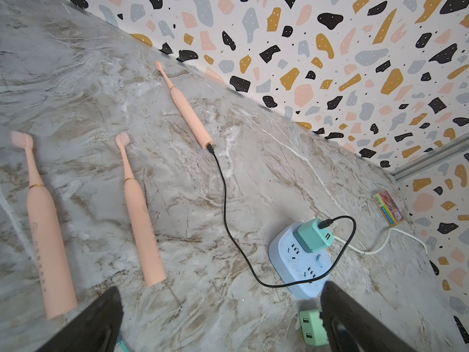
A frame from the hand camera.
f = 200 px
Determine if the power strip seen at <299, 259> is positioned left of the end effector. No
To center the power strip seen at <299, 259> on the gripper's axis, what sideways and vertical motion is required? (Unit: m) Right: 0.132 meters / down: 0.160 meters.
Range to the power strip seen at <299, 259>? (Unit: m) 0.320 meters.
